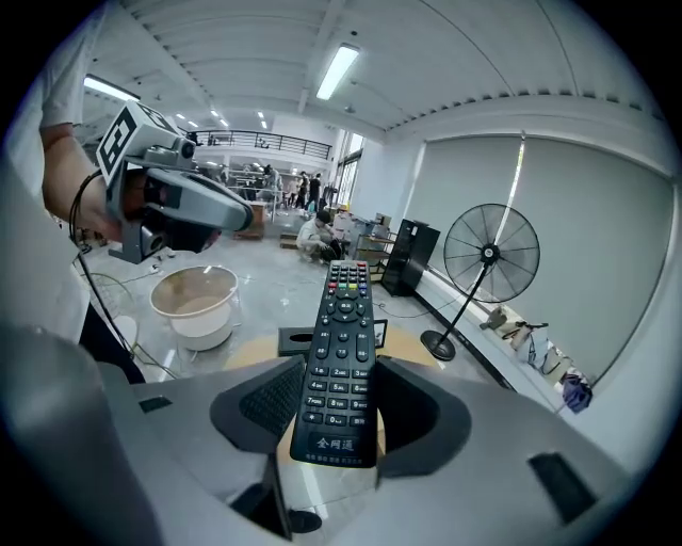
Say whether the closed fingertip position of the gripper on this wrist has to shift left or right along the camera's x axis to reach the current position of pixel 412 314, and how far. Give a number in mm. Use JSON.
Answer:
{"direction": "right", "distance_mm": 941}

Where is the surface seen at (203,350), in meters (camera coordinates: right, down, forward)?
(-1.026, 0.546, 0.909)

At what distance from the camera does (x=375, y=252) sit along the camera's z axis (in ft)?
7.956

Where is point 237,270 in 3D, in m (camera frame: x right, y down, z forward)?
(-1.402, -0.087, 1.942)

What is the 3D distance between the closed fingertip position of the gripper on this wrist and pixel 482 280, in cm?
163.4

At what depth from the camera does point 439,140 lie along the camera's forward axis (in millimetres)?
1941

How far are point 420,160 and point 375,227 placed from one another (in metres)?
1.710

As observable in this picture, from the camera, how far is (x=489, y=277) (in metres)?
1.090

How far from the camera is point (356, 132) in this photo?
274.0cm

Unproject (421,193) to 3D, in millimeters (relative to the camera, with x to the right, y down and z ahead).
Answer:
(1416, -1469, 2471)

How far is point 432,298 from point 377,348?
1670 millimetres

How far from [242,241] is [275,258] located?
1037 mm

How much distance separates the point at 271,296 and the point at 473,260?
202.7cm

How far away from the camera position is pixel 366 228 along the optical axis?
2764 mm

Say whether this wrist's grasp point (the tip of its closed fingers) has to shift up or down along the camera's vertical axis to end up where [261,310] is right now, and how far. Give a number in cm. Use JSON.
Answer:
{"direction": "down", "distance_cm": 27.6}

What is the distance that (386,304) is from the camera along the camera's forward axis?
203.9cm

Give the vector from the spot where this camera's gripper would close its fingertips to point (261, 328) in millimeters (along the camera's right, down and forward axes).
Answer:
(-671, 393, 1146)

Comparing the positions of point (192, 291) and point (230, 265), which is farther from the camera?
point (230, 265)

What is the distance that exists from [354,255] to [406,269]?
4.004ft

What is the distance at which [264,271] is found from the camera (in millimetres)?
2085

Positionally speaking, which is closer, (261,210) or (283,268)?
(283,268)

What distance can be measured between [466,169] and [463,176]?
0.391 ft

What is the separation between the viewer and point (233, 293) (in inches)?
36.34

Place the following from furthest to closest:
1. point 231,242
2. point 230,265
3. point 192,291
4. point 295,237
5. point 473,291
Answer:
point 295,237 > point 231,242 > point 230,265 > point 473,291 > point 192,291

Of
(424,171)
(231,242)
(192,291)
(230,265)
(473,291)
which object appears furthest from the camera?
(231,242)

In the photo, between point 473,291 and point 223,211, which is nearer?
point 223,211

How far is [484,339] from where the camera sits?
1.316 m
